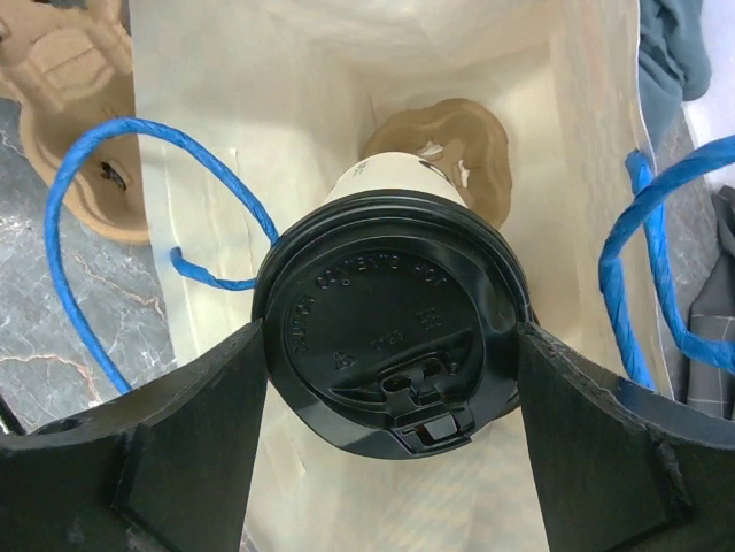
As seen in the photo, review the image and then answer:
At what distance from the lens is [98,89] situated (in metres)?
0.297

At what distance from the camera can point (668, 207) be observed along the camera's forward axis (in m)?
0.548

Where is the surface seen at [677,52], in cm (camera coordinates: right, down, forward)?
(30.4, -21.9, 46.6)

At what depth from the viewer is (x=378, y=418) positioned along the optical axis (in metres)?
0.154

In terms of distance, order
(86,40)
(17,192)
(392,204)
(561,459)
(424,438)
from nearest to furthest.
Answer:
(561,459), (392,204), (424,438), (86,40), (17,192)

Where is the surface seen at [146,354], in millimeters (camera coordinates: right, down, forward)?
(-162, 58, 373)

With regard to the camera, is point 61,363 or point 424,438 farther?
point 61,363

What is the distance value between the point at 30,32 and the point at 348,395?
311 millimetres

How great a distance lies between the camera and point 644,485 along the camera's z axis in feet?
0.224

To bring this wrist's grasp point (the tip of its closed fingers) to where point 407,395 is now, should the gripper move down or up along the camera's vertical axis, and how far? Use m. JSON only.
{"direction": "down", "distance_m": 0.019}

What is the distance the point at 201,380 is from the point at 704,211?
65.0 cm

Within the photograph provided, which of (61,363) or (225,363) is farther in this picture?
(61,363)

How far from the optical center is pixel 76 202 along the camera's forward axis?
0.292 m

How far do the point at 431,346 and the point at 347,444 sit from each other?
43 millimetres

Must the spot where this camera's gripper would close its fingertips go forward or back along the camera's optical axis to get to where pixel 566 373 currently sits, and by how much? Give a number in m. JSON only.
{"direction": "back", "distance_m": 0.049}

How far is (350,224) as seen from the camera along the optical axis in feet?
0.450

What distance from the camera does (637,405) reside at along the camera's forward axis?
0.268ft

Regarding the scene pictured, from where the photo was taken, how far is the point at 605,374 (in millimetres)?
98

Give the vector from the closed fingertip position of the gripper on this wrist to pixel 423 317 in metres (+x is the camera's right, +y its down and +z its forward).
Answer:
(0.008, -0.005, -0.007)

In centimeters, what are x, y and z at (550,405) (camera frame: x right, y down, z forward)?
(4.2, 3.0, 11.1)

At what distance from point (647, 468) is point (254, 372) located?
0.092 meters

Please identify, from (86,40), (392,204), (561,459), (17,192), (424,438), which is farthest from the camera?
(17,192)

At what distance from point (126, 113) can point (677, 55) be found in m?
0.495

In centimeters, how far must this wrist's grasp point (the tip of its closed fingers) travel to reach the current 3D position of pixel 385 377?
1.4

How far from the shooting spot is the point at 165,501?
0.081 meters

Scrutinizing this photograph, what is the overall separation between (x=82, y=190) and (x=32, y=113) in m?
0.047

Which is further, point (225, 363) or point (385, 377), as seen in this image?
point (385, 377)
